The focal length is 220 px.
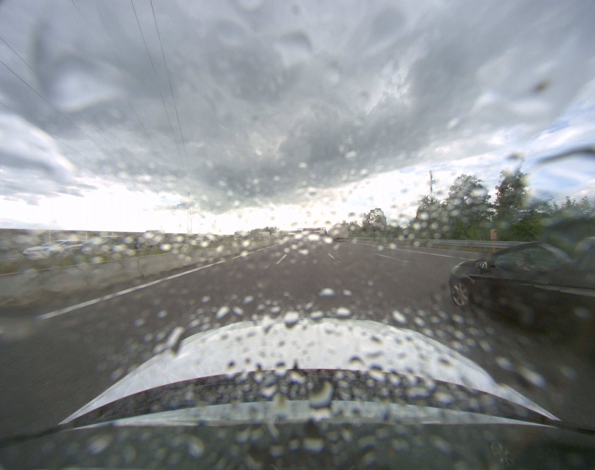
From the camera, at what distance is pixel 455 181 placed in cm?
4477

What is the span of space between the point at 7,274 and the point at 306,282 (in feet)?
23.5

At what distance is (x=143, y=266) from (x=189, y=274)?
1.85 metres

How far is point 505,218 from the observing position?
1247 inches

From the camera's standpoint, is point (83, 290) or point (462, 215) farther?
point (462, 215)

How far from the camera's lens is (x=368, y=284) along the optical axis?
675 cm

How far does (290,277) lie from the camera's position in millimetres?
8167

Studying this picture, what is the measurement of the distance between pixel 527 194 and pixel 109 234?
63263 mm

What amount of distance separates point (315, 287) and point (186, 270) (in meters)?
7.00

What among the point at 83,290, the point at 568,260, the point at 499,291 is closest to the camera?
the point at 568,260

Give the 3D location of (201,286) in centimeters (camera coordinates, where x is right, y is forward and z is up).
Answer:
(-317, 704, -163)

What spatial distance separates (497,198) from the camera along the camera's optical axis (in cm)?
3248

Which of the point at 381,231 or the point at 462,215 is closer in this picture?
the point at 462,215

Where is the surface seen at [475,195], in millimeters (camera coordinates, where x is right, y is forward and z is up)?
(27877, 35774, 6024)

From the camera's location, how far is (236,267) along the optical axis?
11.3m

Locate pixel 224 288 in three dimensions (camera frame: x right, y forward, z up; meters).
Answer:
(-2.30, 6.62, -1.60)

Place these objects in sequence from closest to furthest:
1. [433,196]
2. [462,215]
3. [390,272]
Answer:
[390,272]
[462,215]
[433,196]

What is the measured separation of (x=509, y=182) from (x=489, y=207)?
18.2 ft

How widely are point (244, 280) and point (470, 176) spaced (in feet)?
170

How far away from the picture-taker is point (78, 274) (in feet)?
21.1

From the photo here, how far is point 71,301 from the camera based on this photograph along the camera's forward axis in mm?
5625

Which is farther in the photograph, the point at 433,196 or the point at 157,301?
the point at 433,196

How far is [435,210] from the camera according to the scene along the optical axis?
3375 centimetres
